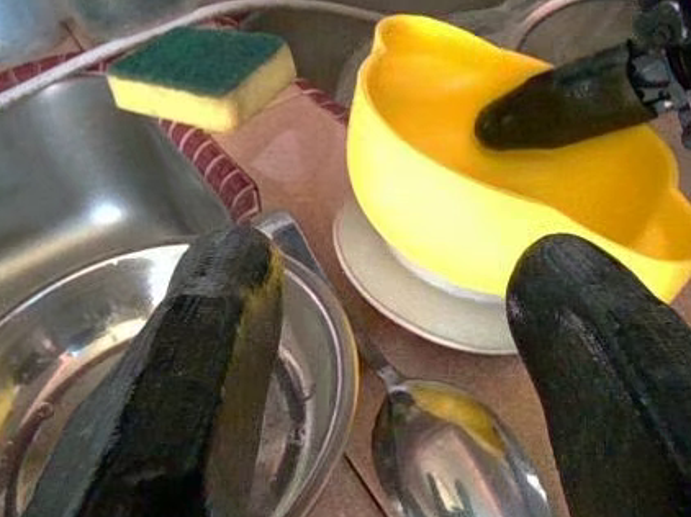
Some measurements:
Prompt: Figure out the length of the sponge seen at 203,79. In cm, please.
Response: 11.1 cm

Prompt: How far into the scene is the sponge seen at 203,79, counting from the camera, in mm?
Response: 383 mm

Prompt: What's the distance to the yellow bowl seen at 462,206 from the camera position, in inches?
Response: 7.6 in

